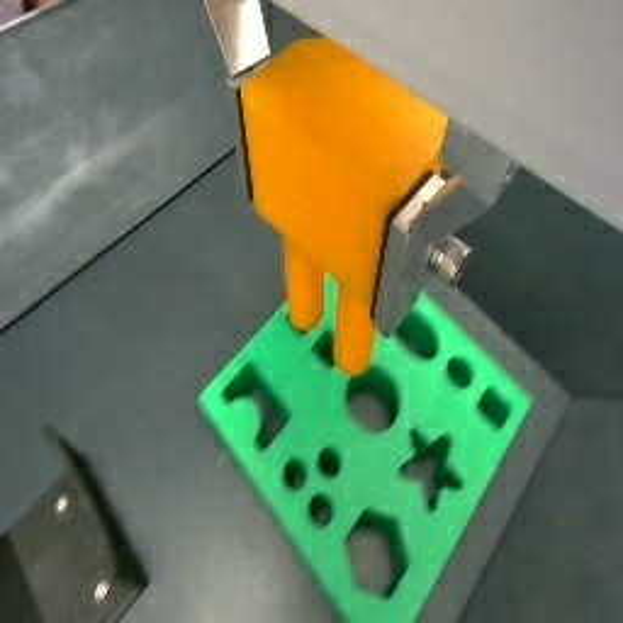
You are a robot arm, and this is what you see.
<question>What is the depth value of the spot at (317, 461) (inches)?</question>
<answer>13.5 inches</answer>
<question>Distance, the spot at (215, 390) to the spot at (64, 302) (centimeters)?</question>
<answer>23.8 centimeters</answer>
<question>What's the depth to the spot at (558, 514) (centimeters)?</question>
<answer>34.2 centimeters</answer>
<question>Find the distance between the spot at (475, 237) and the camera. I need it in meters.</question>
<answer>0.427 meters</answer>
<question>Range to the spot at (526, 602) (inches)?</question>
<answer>12.2 inches</answer>
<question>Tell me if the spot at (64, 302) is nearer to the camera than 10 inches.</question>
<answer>no</answer>
